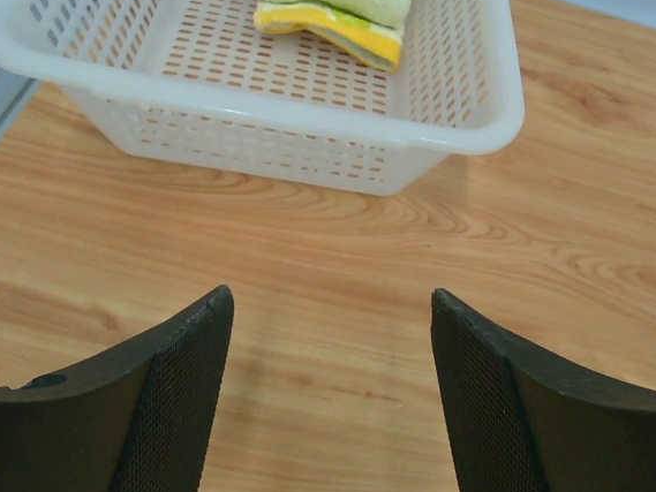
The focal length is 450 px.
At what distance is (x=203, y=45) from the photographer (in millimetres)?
348

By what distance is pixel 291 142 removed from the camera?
0.784 feet

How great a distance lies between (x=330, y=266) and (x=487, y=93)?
135mm

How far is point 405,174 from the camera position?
266 mm

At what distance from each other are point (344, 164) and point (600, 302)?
0.202 metres

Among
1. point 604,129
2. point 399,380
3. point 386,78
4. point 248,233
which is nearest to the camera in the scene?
point 399,380

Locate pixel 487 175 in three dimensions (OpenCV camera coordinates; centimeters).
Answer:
(12.2, -5.4, 34.2)

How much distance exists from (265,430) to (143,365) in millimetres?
165

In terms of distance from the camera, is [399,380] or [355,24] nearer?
[399,380]

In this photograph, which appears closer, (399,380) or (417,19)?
(399,380)

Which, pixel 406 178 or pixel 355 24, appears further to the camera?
pixel 355 24

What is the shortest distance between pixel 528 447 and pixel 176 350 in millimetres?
74

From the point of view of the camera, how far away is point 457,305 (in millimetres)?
129

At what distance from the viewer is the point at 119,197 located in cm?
28.4

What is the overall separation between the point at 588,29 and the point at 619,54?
0.042m

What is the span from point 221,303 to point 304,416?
12.4 centimetres

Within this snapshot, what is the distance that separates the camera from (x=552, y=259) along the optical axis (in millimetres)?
314

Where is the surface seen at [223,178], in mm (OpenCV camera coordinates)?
(-70, -46, 303)

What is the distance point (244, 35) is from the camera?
36.4cm

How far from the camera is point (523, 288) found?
300 millimetres

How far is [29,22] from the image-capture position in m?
0.219

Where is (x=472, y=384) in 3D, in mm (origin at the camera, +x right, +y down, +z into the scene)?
(35, 34, 109)

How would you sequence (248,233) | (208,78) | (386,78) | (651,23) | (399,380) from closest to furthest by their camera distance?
(399,380) → (248,233) → (208,78) → (386,78) → (651,23)
